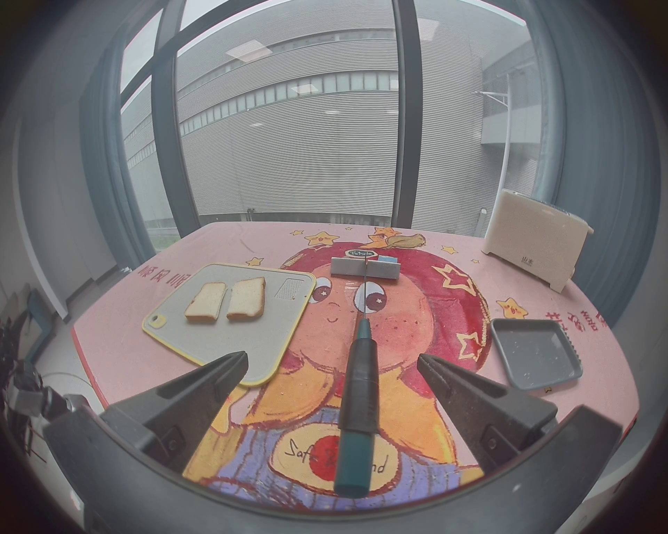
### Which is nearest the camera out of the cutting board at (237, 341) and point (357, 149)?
the cutting board at (237, 341)

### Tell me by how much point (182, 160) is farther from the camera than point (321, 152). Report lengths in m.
0.146 m.

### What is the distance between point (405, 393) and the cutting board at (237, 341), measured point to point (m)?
I'd say 0.197 m.

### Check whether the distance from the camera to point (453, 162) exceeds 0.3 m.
yes

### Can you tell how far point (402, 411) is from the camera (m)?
0.134 m or so.

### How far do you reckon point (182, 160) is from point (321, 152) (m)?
That's roughly 1.054 m.

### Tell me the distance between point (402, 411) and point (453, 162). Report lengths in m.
Around 0.882 m.

